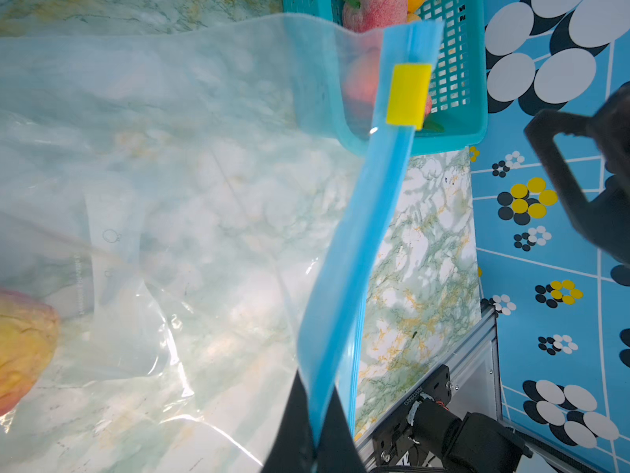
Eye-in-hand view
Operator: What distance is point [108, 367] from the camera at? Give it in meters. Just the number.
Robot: 0.22
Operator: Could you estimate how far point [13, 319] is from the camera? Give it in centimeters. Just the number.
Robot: 16
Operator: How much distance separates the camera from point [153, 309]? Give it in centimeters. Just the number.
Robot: 23
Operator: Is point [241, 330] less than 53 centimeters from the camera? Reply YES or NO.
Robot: YES.
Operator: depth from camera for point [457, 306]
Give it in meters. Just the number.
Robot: 0.55
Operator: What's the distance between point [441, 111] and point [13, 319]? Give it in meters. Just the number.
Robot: 0.47
